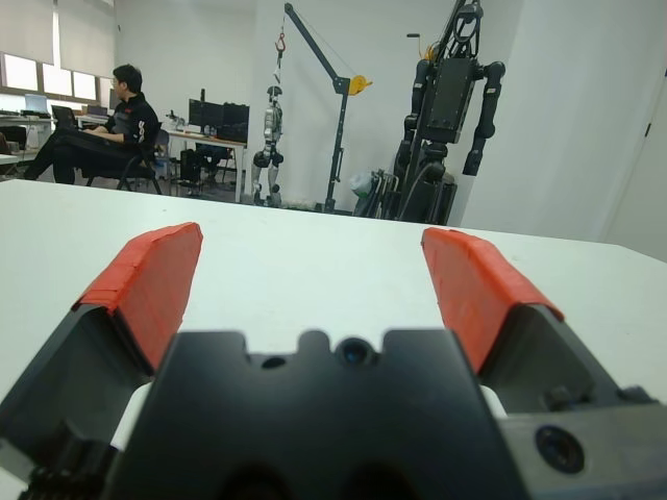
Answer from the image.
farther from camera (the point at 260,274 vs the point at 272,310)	The point at 260,274
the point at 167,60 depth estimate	341 cm
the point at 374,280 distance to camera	37 cm
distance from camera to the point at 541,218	260 cm
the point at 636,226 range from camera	240 cm
